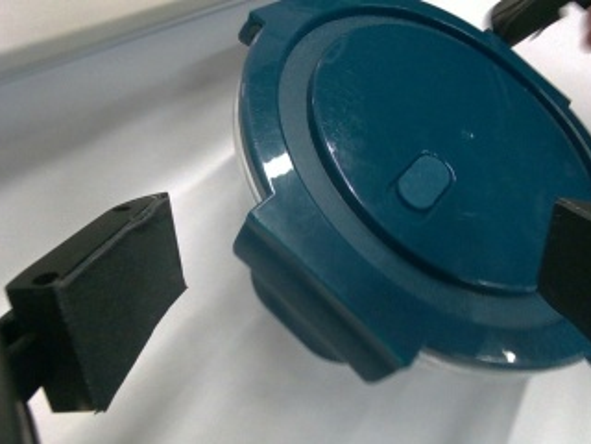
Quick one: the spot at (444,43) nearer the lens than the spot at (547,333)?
No.
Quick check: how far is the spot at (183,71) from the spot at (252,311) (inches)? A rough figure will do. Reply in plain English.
Just about 5 in.
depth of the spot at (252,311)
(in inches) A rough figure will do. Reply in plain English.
Depth: 6 in.
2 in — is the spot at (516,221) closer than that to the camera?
No.
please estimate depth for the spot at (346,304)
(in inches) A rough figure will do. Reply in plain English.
Maybe 3 in.
